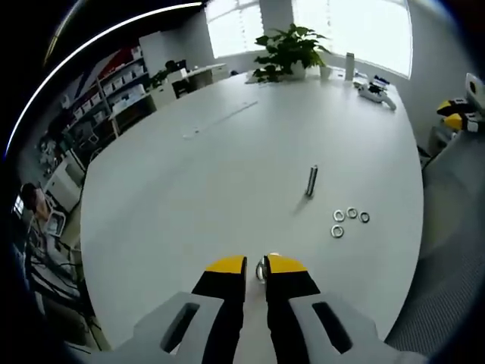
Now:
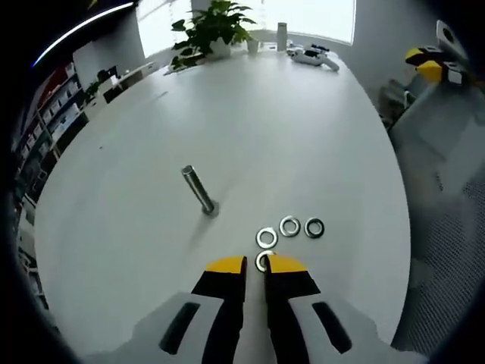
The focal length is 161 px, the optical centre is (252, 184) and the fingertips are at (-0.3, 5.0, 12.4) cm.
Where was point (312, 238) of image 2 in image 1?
[362, 222]
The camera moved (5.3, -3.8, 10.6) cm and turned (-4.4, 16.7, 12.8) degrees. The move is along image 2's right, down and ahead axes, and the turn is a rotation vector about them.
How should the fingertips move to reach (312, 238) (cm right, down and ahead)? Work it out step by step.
Same point in image 1: (362, 222)
Lens distortion: significant, but it mostly cancels in the depth
Corrected for the turn = (362, 222) rotated by (4.4, -16.7, -12.8) degrees = (306, 188)
Parallax in y = 188 - 238 = -50 px
Pixels from centre = 188 - 184 = 4 px
Depth = (focal length * move down - pixels from centre * move ahead) / parallax = (161 * (-3.8) - 4 * 10.6) / (-50) = (-611.8 - 42.4) / (-50) = -654.2 / (-50) = 13.1 cm
Right of the camera: about 5.4 cm
Down from the camera: about 4.9 cm
From the fingertips = (right, down, depth) - fingertips = (5.4, 4.9, 13.1) - (-0.3, 5.0, 12.4) = (5.7, -0.1, 0.7) cm
Between the fingers? no
